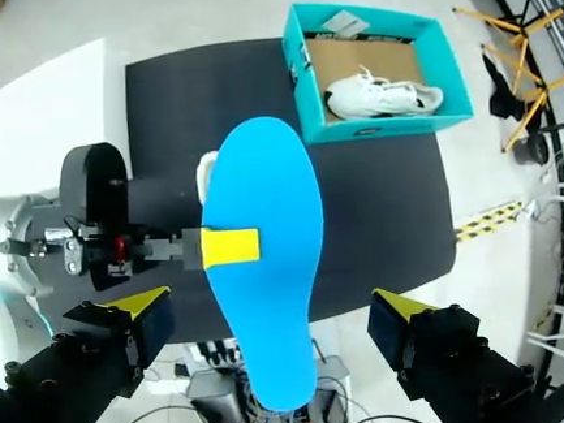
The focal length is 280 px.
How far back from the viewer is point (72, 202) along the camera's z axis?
5.94 inches

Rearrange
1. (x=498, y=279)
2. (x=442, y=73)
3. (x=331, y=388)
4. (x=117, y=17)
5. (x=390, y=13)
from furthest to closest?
(x=498, y=279), (x=117, y=17), (x=331, y=388), (x=442, y=73), (x=390, y=13)

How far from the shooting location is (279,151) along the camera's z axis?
0.197m

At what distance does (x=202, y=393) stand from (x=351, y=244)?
1.013 metres

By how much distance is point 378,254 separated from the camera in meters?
0.640

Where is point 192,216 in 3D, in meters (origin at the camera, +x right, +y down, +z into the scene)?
(-0.196, 0.013, 0.582)

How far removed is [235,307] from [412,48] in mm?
828

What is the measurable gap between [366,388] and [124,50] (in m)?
2.566

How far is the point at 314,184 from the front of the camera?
7.91 inches

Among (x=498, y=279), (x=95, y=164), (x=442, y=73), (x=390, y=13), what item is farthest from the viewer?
(x=498, y=279)

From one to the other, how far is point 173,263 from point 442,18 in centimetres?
248.3

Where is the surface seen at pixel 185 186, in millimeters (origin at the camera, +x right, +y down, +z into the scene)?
(-212, -53, 579)

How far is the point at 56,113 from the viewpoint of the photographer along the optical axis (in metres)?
0.399

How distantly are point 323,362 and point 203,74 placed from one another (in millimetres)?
1275

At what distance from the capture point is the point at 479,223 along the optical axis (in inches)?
62.36

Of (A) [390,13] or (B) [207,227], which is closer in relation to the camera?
(B) [207,227]

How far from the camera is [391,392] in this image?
1472mm

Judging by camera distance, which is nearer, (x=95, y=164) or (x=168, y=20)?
(x=95, y=164)

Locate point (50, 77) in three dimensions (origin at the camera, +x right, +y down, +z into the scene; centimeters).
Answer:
(-51.1, -28.8, 39.1)

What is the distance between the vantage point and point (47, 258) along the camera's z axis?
14.6cm

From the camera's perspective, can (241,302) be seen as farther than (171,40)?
No

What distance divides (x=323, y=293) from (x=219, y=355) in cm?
85.6

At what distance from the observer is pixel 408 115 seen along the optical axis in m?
0.579
